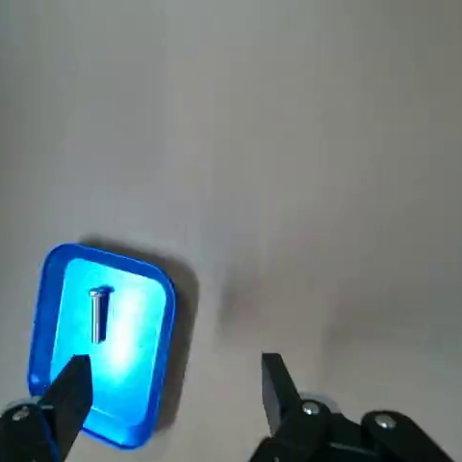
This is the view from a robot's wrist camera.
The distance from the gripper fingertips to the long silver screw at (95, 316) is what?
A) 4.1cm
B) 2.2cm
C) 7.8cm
C

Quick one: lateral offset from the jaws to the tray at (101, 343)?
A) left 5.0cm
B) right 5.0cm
A

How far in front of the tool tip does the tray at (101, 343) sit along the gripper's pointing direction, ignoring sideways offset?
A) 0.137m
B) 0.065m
B

